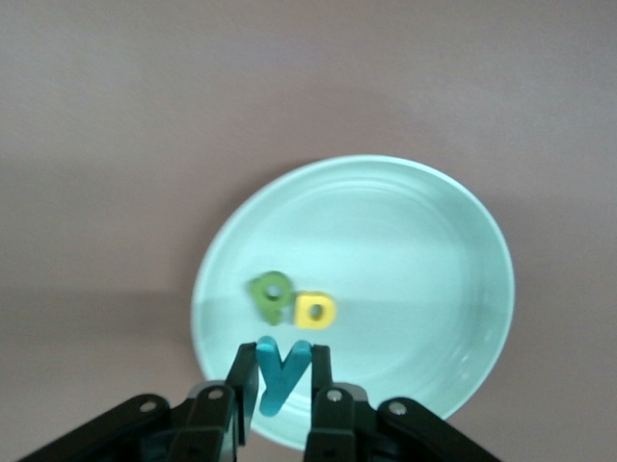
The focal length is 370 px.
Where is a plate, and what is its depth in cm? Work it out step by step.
Location: (380, 233)
Edges: (207, 251), (513, 304)
Span in pixels = sqrt((513 - 207)^2 + (304 - 251)^2) = 311 px
True span ≈ 19.2 cm
Depth = focal length * true span / span in pixels = 370 * 19.2 / 311 = 22.8 cm
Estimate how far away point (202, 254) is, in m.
0.232
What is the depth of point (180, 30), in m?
0.200
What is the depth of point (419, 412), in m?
0.107
